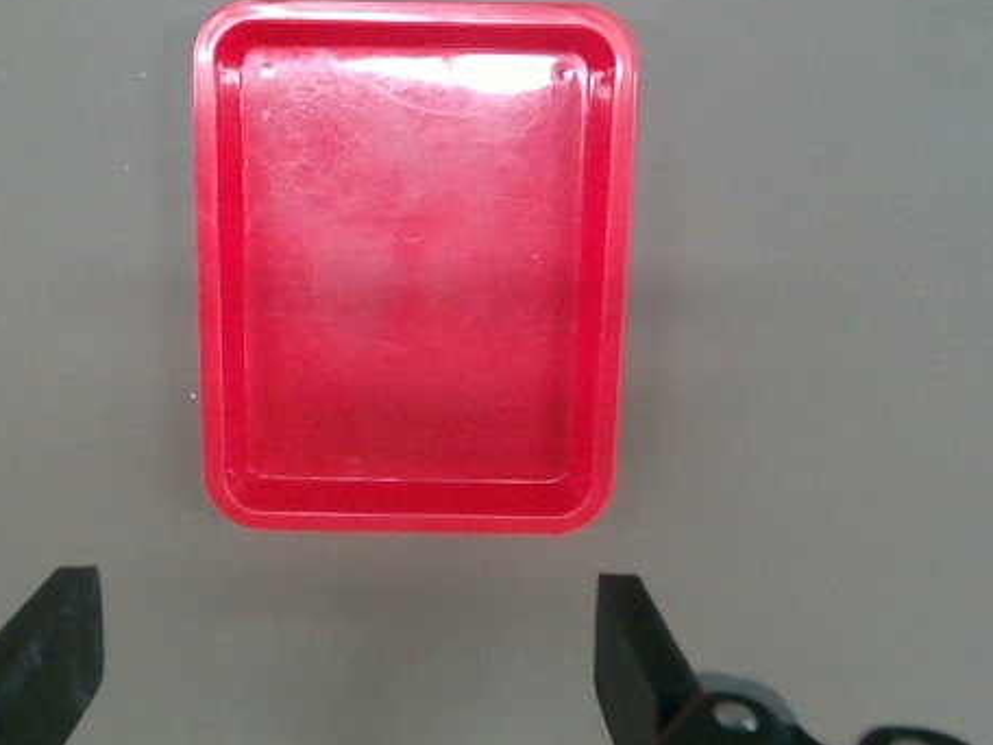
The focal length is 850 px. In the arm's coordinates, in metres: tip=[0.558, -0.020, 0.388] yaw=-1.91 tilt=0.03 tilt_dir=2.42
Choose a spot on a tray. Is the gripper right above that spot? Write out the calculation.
Tray: at (414, 162)
Spot straight below the gripper: (396, 291)
Gap right in the image ≈ 0.013 m
Gap up in the image ≈ 0.084 m
Image right, in the arm's axes = (cos(yaw), sin(yaw)) = (cos(-1.91), sin(-1.91)) = (-0.333, -0.943)
Image up, in the arm's axes = (-sin(yaw), cos(yaw)) = (0.943, -0.333)
Move = gap right · image right + gap up · image up = 0.013 · (-0.333, -0.943) + 0.084 · (0.943, -0.333) = (0.075, -0.040) m
New position = tip + move = (0.558, -0.020) + (0.075, -0.040) = (0.633, -0.060) m
Distance to move = √(0.075² + (-0.040)²) = 0.085 m
Lined up (within 0.02 m)? 0.085 ≥ 0.02, so no
